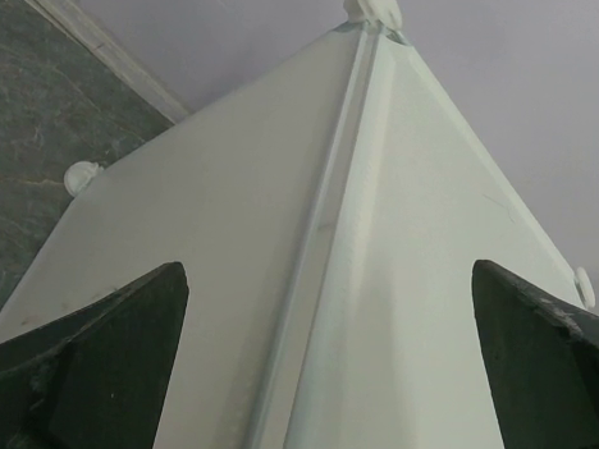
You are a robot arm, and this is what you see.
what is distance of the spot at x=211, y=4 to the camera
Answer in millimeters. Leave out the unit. 446
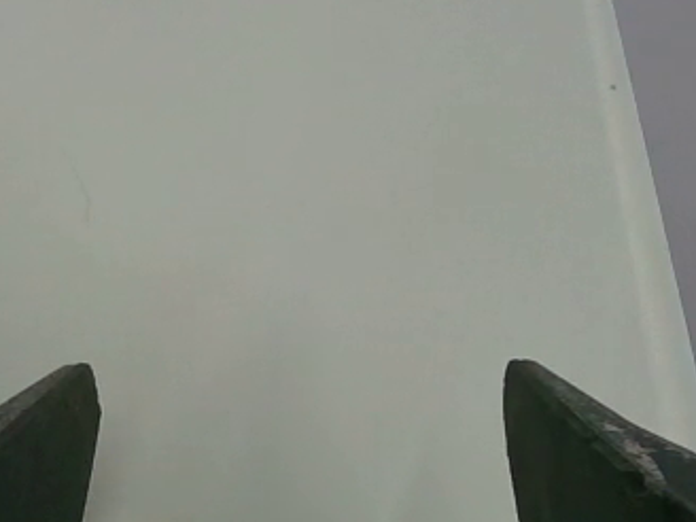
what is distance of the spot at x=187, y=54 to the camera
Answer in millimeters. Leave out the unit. 276
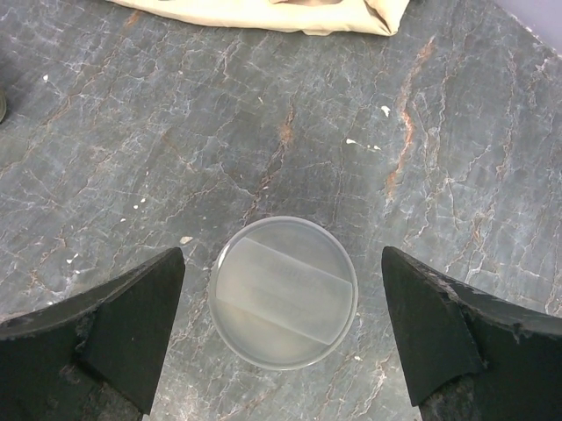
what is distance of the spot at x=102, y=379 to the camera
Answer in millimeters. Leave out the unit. 82
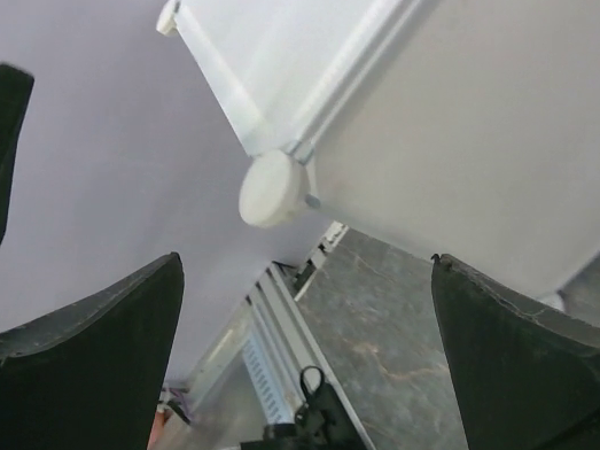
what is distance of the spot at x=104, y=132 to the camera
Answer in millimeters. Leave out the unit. 491
